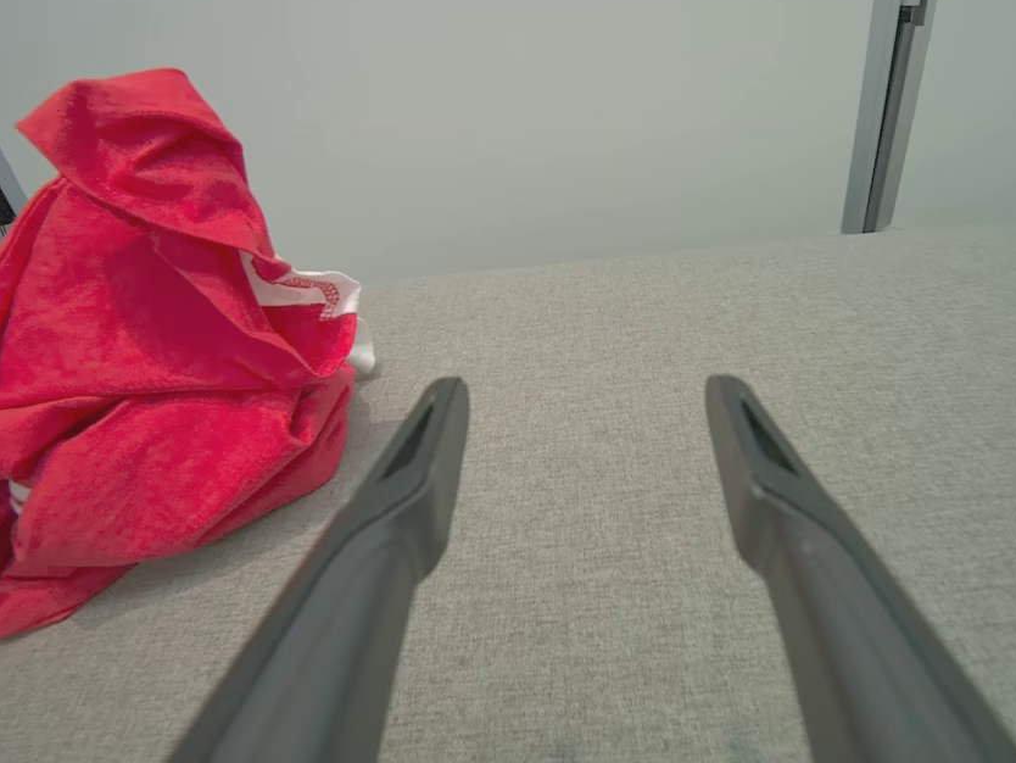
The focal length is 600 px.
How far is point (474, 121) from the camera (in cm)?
63.2
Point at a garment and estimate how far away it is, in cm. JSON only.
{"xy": [123, 401], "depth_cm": 20.9}
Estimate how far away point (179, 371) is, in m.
0.21
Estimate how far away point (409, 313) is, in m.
0.39
